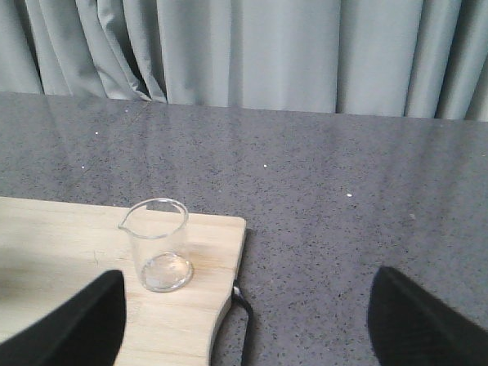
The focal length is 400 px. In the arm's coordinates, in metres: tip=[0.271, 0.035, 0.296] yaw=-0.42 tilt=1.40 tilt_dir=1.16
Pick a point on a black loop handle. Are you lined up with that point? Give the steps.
Black loop handle: pixel (237, 297)
Going straight down, the gripper lands: below the picture
Error right in the picture ~ -0.020 m
Error up in the picture ~ 0.152 m
Picture right, in the arm's axes = (cos(yaw), sin(yaw)) = (cos(-0.42), sin(-0.42)) = (0.913, -0.408)
Picture up, in the arm's axes = (-sin(yaw), cos(yaw)) = (0.408, 0.913)
Move = error right * picture right + error up * picture up = -0.020 * (0.913, -0.408) + 0.152 * (0.408, 0.913) = (0.044, 0.147) m
Goal = tip + move = (0.271, 0.035) + (0.044, 0.147) = (0.315, 0.182) m
Distance to move = sqrt(0.044**2 + 0.147**2) = 0.153 m
Lined up (within 0.02 m)? 0.153 >= 0.02, so no
